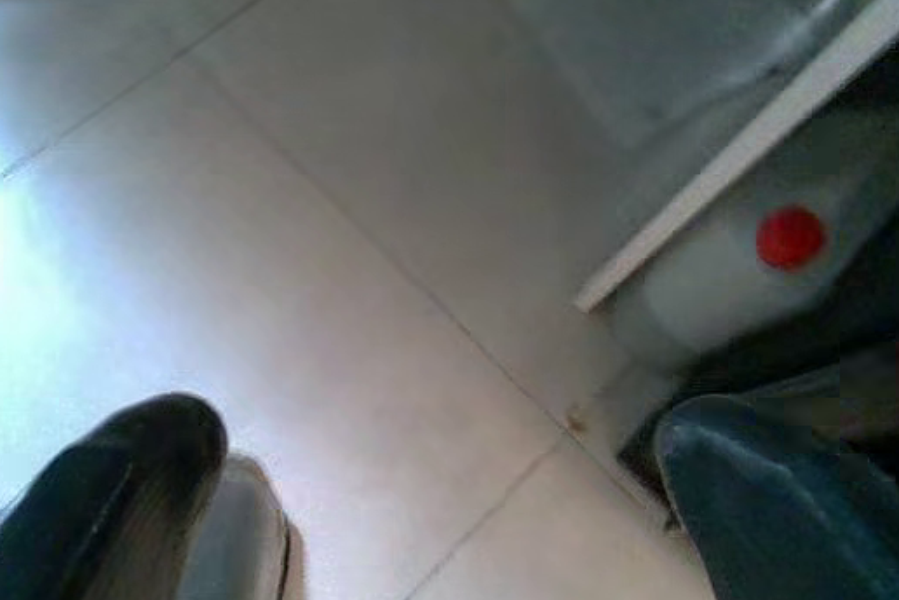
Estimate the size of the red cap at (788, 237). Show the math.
Physical span: about 4.4 cm
Edge pixels: (772, 212), (805, 263)
Span in pixels = sqrt((805 - 772)^2 + (263 - 212)^2) = 61 px
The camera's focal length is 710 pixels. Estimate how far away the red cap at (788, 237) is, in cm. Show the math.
Distance = focal length * physical span / span in pixels = 710 * 4.4 / 61 = 51.2 cm
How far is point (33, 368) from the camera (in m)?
0.652
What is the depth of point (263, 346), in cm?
68.8
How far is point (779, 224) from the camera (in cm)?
50.8
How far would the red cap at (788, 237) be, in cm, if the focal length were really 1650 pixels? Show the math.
Distance = focal length * physical span / span in pixels = 1650 * 4.4 / 61 = 119.0 cm
